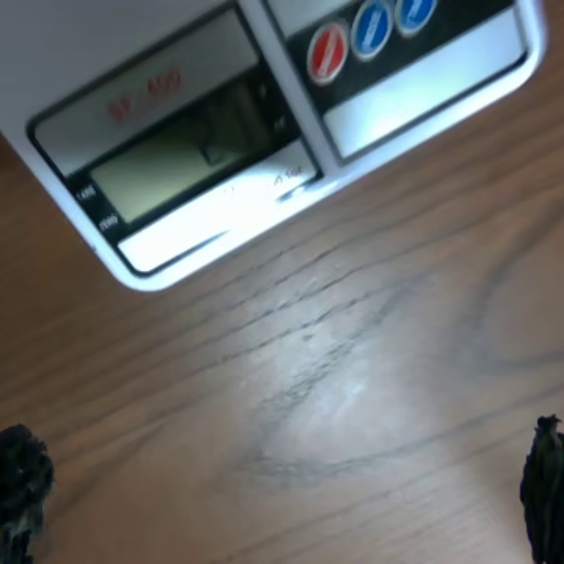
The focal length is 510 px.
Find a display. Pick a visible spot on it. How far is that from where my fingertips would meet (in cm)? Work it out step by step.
Where the fingertips would meet: pixel (285, 463), depth ≈ 9.5 cm
Display: pixel (209, 141), depth ≈ 14.8 cm
Forward = object depth - fingertip depth = 14.8 - 9.5 = 5.3 cm
Right of the fingertips ≈ -2.3 cm
Down from the fingertips ≈ -7.5 cm
Total distance = sqrt(forward^2 + right^2 + down^2) = sqrt(5.3^2 + (-2.3)^2 + (-7.5)^2) = 9.5 cm
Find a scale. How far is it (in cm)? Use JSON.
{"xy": [190, 112], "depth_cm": 14.3}
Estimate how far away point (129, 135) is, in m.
0.143
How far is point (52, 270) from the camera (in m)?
0.172
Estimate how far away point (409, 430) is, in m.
0.212
